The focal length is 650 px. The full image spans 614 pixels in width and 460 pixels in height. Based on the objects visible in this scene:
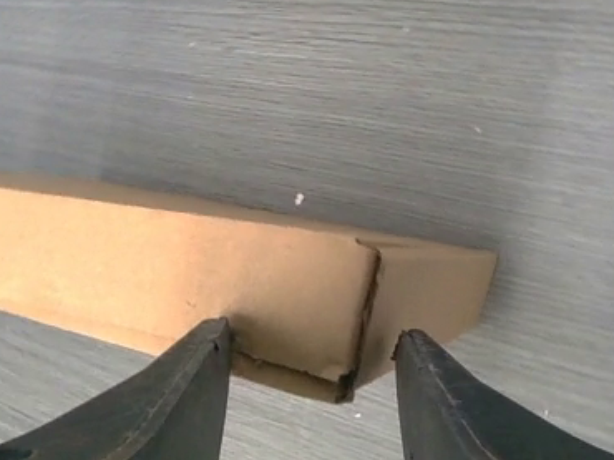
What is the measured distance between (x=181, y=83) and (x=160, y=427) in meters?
0.246

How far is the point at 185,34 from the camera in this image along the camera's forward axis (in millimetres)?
311

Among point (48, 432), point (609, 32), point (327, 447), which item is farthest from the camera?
point (327, 447)

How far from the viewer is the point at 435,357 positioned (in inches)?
4.66

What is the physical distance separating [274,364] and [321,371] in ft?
0.040

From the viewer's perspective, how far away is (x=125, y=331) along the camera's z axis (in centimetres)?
15.9

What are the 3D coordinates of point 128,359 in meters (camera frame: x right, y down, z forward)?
(-0.088, 0.064, 0.320)

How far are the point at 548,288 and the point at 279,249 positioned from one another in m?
0.134

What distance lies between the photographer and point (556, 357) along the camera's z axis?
0.769ft

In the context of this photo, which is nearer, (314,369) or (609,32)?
(314,369)

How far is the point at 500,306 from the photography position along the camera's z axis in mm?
244

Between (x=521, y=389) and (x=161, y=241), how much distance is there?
153mm

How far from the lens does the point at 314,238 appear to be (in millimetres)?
140

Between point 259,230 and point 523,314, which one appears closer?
point 259,230

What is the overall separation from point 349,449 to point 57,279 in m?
0.151

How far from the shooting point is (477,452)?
0.077m

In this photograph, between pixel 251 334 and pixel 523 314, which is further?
pixel 523 314

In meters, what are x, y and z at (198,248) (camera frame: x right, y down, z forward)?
(-0.025, 0.004, 0.152)

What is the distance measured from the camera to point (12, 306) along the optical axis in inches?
6.69

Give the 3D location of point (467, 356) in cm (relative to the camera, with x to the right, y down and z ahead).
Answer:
(6.2, 4.9, 24.8)

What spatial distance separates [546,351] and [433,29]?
0.132m

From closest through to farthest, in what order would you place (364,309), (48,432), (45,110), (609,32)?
(48,432)
(364,309)
(609,32)
(45,110)

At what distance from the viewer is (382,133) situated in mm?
267
